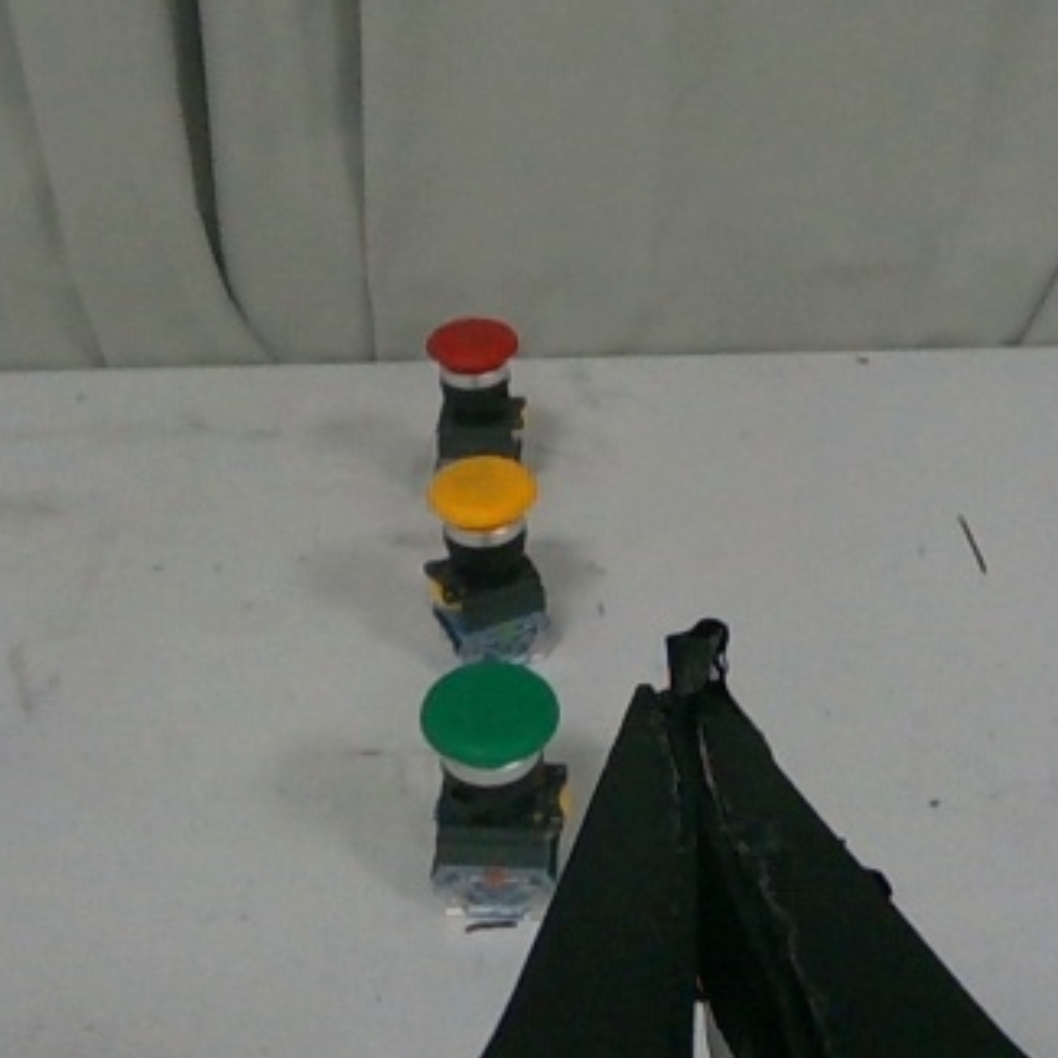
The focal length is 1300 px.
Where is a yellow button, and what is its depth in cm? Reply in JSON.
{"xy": [476, 493], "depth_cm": 44.2}
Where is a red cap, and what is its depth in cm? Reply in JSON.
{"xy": [470, 346], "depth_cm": 53.5}
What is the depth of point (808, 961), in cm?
6.8
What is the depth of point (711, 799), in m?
0.082
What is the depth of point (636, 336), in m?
0.663
